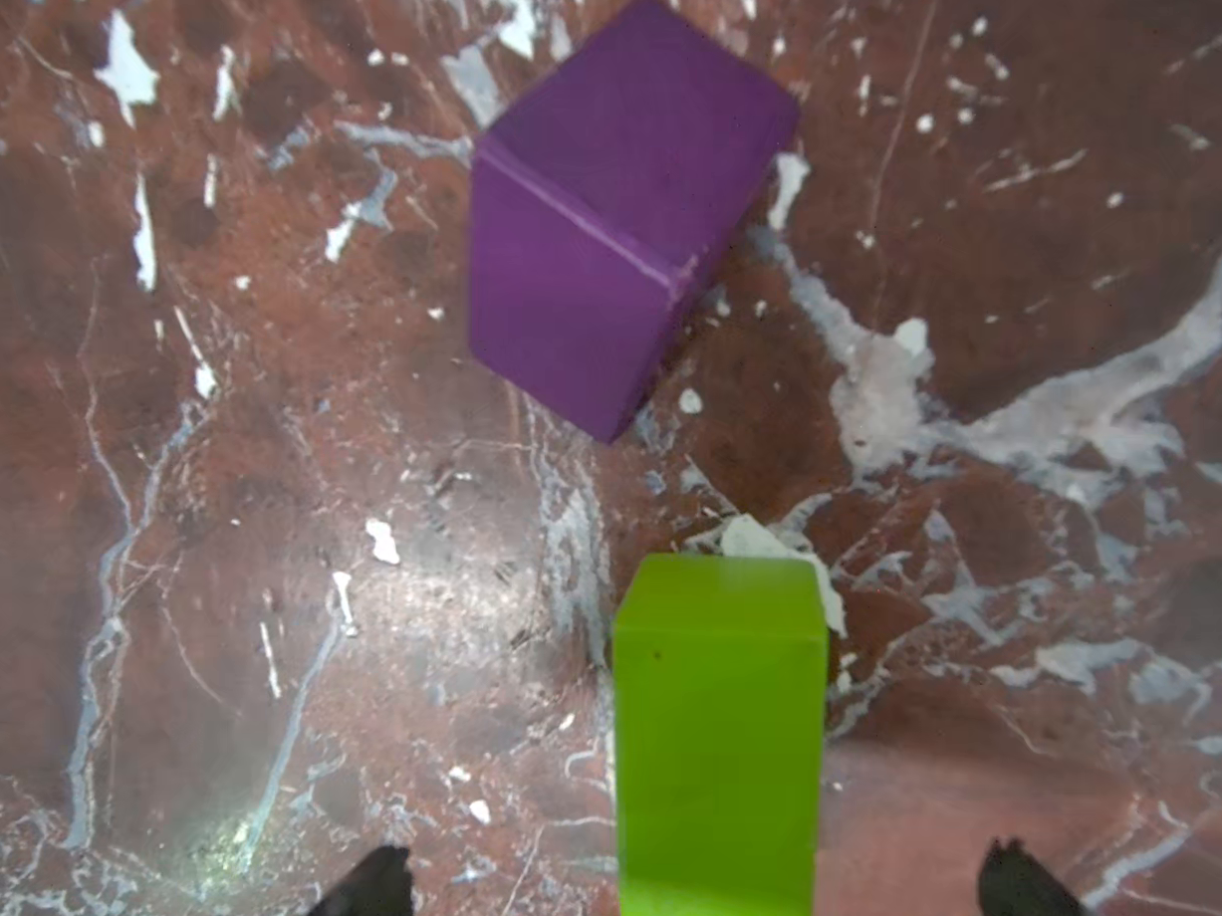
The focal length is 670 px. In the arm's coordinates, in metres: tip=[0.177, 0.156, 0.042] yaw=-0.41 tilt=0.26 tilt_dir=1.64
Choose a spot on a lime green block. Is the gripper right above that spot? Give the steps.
Lime green block: pixel (713, 784)
Where the gripper would land: (684, 850)
Error right in the picture ≈ 0.005 m
Error up in the picture ≈ 0.012 m
Picture right, in the arm's axes = (cos(yaw), sin(yaw)) = (cos(-0.41), sin(-0.41)) = (0.917, -0.399)
Picture up, in the arm's axes = (-sin(yaw), cos(yaw)) = (0.399, 0.917)
Move = error right × picture right + error up × picture up = 0.005 × (0.917, -0.399) + 0.012 × (0.399, 0.917) = (0.009, 0.009) m
New position = tip + move = (0.177, 0.156) + (0.009, 0.009) = (0.186, 0.165) m
Distance to move = √(0.009² + 0.009²) = 0.013 m
Lined up (within 0.02 m)? 0.013 < 0.02, so yes
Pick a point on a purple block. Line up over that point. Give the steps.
Purple block: pixel (626, 202)
Where the gripper would land: (684, 850)
Error right in the picture ≈ -0.006 m
Error up in the picture ≈ 0.085 m
Picture right, in the arm's axes = (cos(yaw), sin(yaw)) = (cos(-0.41), sin(-0.41)) = (0.917, -0.399)
Picture up, in the arm's axes = (-sin(yaw), cos(yaw)) = (0.399, 0.917)
Move = error right × picture right + error up × picture up = -0.006 × (0.917, -0.399) + 0.085 × (0.399, 0.917) = (0.028, 0.080) m
New position = tip + move = (0.177, 0.156) + (0.028, 0.080) = (0.205, 0.236) m
Distance to move = √(0.028² + 0.080²) = 0.085 m
Lined up already (within 0.02 m)? 0.085 ≥ 0.02, so no
